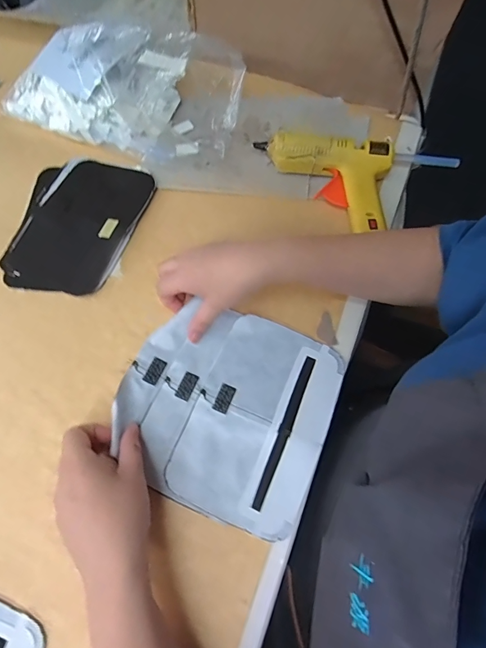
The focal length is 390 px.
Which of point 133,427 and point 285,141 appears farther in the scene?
point 285,141

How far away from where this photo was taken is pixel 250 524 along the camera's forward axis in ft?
1.23

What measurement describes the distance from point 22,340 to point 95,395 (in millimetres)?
110

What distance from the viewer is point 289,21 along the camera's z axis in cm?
57.5

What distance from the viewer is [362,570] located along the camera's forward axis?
10.25 inches

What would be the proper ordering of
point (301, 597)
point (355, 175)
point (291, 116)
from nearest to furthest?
point (301, 597), point (355, 175), point (291, 116)

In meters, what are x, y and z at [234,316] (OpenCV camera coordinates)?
(-0.011, -0.011, 0.448)

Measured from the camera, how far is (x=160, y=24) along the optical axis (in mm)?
744

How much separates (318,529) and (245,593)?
0.312 ft

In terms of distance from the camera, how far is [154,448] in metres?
0.39

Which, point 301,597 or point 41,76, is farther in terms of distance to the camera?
point 41,76

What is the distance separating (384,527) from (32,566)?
31.0 cm

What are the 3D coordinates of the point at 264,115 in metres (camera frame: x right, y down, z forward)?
(0.032, -0.322, 0.565)

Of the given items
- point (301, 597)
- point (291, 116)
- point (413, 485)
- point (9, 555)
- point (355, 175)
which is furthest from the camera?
point (291, 116)

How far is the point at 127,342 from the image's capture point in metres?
0.44

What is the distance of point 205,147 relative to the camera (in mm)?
519

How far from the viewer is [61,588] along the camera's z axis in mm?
357

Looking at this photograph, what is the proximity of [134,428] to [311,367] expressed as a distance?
194mm

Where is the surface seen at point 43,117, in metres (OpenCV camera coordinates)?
(-0.296, -0.305, 0.530)

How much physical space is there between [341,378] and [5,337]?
14.86 inches

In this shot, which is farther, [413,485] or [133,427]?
[133,427]

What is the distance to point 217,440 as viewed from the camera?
0.40 meters

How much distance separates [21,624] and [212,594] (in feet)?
0.53
